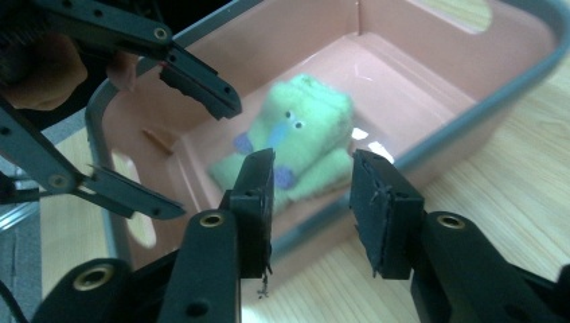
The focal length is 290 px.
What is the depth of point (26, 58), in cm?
14.2
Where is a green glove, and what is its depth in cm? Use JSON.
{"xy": [303, 135], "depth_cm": 19.4}
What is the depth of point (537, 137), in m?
0.209
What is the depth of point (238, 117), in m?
0.287
